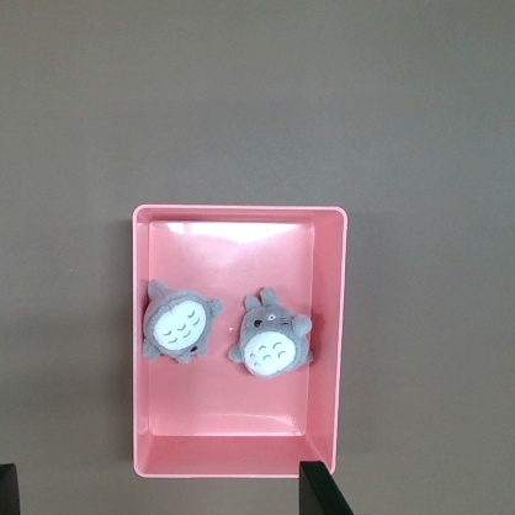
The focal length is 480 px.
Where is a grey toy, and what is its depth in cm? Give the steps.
Pixel: (274, 348)
Opposite edges: (265, 377), (285, 308)
Apparent span = √((285 − 265)² + (377 − 308)²) = 72 px
True span ≈ 9.0 cm
Depth = focal length × true span ÷ apparent span = 480 × 9.0 ÷ 72 = 60.0 cm
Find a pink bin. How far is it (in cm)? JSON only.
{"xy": [210, 419], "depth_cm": 66.3}
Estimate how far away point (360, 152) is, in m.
0.615
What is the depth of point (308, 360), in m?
0.628
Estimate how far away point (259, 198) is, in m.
0.624
